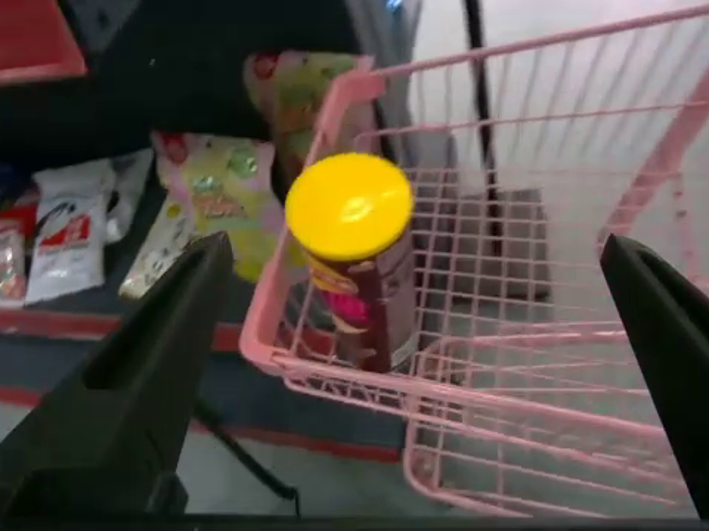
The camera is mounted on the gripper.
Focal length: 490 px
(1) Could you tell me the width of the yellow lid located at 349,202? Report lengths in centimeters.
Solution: 7.1
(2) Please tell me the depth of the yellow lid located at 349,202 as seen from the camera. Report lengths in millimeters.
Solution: 275
